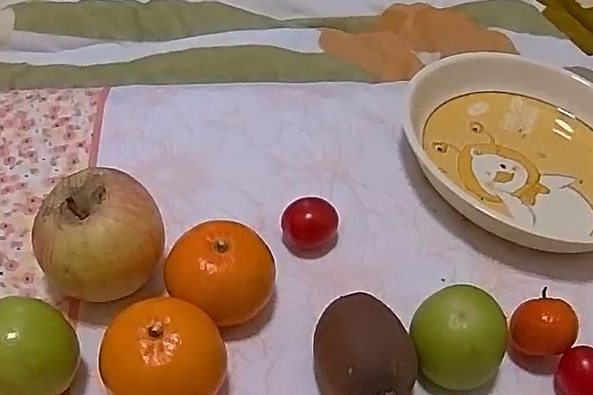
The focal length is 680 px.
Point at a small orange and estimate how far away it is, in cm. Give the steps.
Location: (161, 355)
Endpoints: (98, 365), (226, 352)
Span in pixels = √((226 - 98)² + (365 - 352)²) = 129 px
Real span ≈ 6.2 cm
Depth = focal length · real span / span in pixels = 680 · 6.2 / 129 = 32.7 cm
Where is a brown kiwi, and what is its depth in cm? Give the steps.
Location: (366, 363)
Endpoints: (314, 364), (414, 346)
Span in pixels = √((414 - 314)² + (364 - 346)²) = 102 px
Real span ≈ 5.1 cm
Depth = focal length · real span / span in pixels = 680 · 5.1 / 102 = 34.0 cm
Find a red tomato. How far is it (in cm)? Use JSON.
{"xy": [582, 380], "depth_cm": 31.6}
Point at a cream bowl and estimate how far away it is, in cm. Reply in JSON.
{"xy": [547, 160], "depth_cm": 44.8}
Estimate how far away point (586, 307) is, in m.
0.370
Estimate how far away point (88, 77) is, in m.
0.859
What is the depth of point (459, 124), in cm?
47.4
